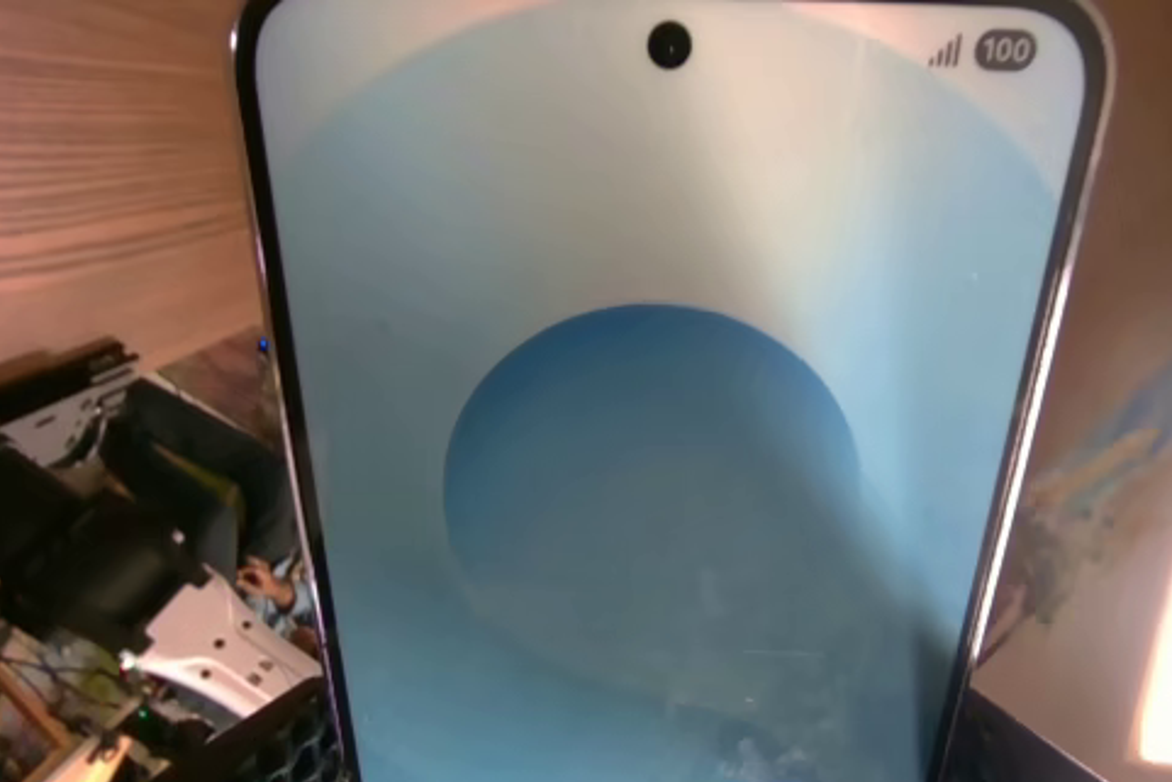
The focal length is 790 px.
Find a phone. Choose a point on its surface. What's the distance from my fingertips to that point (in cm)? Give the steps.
Where the fingertips would meet: pixel (639, 720), depth ≈ 9.5 cm
Phone: pixel (671, 230), depth ≈ 6.9 cm
Forward = object depth - fingertip depth = 6.9 - 9.5 = -2.6 cm
Right of the fingertips ≈ 0.3 cm
Down from the fingertips ≈ -5.2 cm
Total distance = √(forward² + right² + down²) = √((-2.6)² + 0.3² + (-5.2)²) = 5.8 cm
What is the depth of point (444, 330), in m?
0.073
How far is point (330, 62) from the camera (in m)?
0.064
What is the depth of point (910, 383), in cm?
7.4
